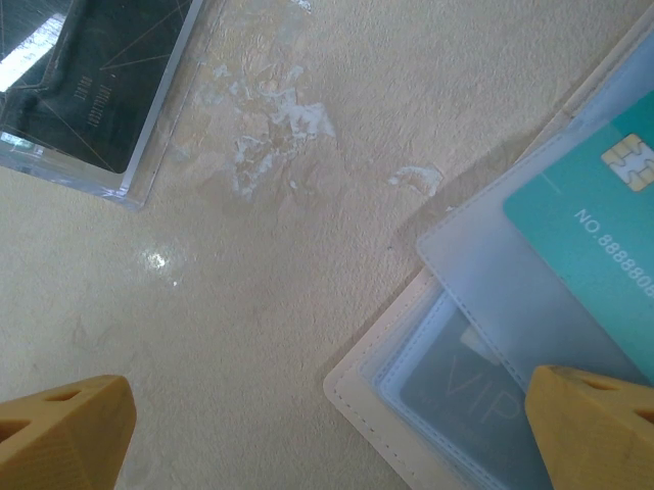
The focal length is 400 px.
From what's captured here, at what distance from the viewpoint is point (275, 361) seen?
0.129 m

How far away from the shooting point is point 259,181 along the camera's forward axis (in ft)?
0.453

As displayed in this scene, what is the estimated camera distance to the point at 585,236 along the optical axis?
0.092 meters

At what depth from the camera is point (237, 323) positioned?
0.135 metres

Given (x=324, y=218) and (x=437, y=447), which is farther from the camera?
(x=324, y=218)

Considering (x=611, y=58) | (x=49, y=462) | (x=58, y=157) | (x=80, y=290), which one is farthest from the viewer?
(x=80, y=290)

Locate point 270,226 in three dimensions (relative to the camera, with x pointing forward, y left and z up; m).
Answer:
(0.135, 0.018, 0.005)

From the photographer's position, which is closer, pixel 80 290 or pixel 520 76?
pixel 520 76

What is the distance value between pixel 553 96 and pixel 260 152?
9.1 cm

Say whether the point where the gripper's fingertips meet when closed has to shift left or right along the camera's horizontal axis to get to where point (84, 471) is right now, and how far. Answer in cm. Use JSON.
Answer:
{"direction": "left", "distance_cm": 4.8}

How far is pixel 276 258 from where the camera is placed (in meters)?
0.132

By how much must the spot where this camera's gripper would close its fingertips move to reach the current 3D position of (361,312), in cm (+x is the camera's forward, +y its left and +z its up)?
(2.7, -1.1, 1.3)

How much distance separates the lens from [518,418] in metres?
0.097

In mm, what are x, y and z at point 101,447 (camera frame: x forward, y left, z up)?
(83, 47, -43)

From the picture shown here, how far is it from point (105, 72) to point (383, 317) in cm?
12.3

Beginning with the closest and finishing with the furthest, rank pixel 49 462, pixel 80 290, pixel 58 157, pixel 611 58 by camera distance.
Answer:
pixel 49 462, pixel 611 58, pixel 58 157, pixel 80 290

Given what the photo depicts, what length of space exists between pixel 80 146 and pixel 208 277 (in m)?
0.064

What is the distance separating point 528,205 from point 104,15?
142 mm

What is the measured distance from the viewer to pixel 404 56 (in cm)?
12.4

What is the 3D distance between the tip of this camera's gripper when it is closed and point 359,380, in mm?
27

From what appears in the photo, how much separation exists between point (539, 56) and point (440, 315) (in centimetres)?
7.8

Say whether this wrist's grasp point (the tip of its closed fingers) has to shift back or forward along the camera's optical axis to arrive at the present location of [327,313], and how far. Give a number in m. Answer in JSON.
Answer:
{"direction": "forward", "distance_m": 0.031}

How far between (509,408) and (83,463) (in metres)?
0.095

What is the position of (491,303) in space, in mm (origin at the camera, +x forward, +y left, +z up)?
(100, -42, -15)

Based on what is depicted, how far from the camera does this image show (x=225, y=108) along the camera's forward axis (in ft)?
0.480

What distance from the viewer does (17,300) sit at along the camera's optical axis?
6.90 inches
